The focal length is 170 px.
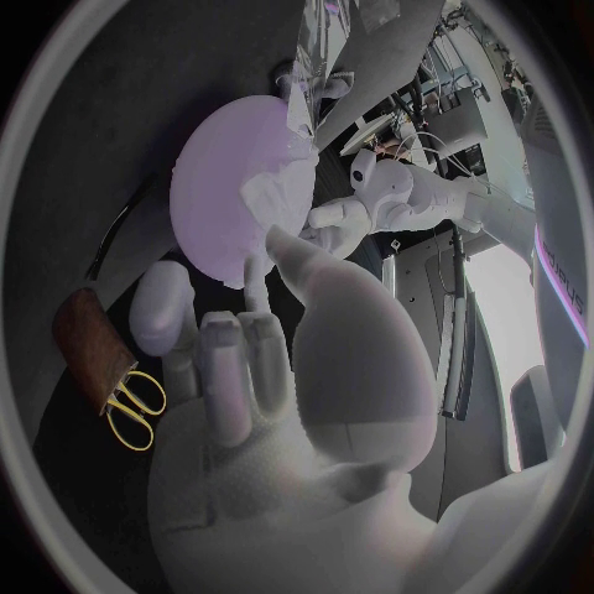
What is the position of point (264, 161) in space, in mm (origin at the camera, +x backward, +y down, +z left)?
(-116, -87, 23)

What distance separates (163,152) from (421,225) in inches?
16.30

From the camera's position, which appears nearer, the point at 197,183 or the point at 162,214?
the point at 197,183

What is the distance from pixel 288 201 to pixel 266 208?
21 mm

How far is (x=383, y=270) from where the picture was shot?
8.375 feet

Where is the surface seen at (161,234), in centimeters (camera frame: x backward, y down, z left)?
(-23.2, -8.8, 23.3)

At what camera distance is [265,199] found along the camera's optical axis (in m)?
0.126

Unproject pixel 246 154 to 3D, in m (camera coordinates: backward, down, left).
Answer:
(-0.112, -0.091, 0.037)

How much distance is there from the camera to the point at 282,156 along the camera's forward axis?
11.7 centimetres

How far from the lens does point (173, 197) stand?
133mm

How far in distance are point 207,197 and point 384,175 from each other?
0.261 meters

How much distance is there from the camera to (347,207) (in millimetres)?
211

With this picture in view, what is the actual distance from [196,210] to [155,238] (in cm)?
17.0

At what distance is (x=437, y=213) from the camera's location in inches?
9.45

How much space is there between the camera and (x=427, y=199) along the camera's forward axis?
0.231 metres

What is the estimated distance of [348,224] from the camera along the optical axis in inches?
9.31

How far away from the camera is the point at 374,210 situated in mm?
238

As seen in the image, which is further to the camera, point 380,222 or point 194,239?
point 380,222

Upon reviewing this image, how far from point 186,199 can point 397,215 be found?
305 mm

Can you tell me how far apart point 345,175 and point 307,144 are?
2.571m

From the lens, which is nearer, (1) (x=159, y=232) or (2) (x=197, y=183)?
(2) (x=197, y=183)

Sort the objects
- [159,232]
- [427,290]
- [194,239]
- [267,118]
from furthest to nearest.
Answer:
[427,290] → [159,232] → [194,239] → [267,118]

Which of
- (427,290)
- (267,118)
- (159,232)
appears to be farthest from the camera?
(427,290)
